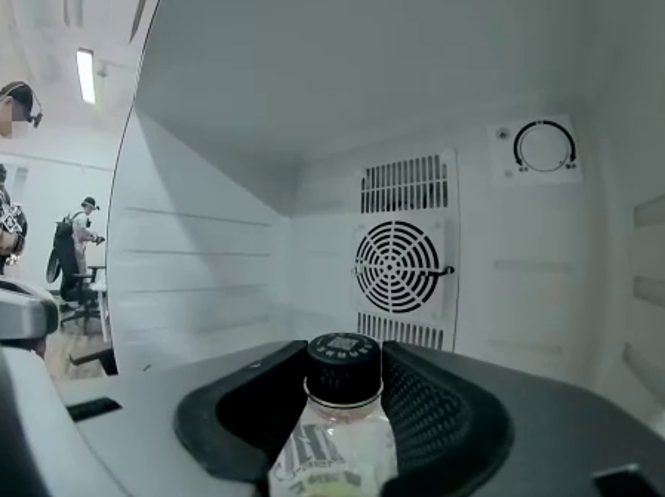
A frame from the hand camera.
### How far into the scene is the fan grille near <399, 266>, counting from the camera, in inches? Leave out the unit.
7.6

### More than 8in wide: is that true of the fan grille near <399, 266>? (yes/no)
no

